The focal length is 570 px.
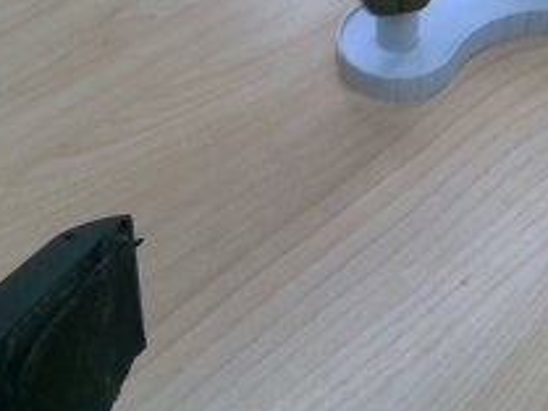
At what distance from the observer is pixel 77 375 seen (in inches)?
3.06

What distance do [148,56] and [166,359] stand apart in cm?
16.1

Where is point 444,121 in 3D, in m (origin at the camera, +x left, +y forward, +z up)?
(-0.077, 0.252, 0.038)

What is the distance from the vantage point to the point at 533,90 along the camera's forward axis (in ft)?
0.833

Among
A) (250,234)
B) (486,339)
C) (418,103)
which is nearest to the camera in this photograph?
(486,339)

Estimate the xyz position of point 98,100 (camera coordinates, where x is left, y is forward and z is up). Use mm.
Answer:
(86, 287, 52)

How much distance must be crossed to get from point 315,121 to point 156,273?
9.8cm

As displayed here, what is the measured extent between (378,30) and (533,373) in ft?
0.511

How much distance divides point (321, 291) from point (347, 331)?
0.061 ft

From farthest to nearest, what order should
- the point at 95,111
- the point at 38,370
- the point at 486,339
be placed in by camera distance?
the point at 95,111, the point at 486,339, the point at 38,370

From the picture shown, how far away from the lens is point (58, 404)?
73mm

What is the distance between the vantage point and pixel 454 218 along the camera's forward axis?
0.742 feet

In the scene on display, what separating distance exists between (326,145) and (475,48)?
0.089 m

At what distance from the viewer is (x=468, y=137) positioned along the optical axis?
24.5 centimetres

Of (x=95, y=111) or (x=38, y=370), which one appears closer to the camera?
(x=38, y=370)

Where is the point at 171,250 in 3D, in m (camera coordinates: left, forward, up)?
(0.041, 0.238, -0.018)

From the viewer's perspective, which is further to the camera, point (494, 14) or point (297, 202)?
point (494, 14)

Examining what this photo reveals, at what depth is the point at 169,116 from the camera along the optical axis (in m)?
0.275

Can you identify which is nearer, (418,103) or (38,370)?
(38,370)

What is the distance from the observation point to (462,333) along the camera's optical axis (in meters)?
0.202

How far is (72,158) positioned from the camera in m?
0.270

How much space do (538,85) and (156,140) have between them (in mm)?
179

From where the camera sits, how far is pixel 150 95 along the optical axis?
28.4 centimetres
